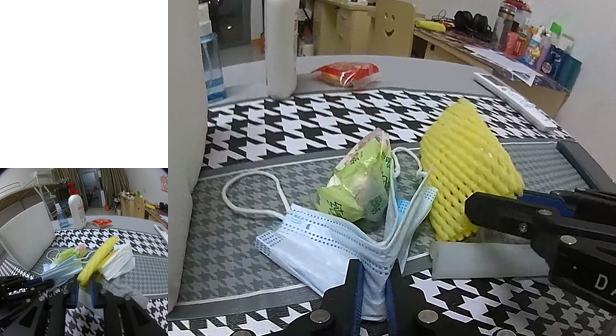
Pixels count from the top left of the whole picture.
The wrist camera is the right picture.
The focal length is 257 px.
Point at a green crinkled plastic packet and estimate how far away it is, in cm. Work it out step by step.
Location: (360, 184)
Opposite edges: (334, 169), (390, 181)
Span in pixels = sqrt((390 - 334)^2 + (181 - 169)^2) = 57 px
Actual span ≈ 3.5 cm
Distance = focal length * actual span / span in pixels = 257 * 3.5 / 57 = 15.8 cm
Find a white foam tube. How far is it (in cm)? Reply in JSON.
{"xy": [483, 265], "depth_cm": 14.8}
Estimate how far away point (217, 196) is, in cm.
16.6
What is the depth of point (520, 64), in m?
0.771
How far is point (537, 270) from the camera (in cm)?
14.9
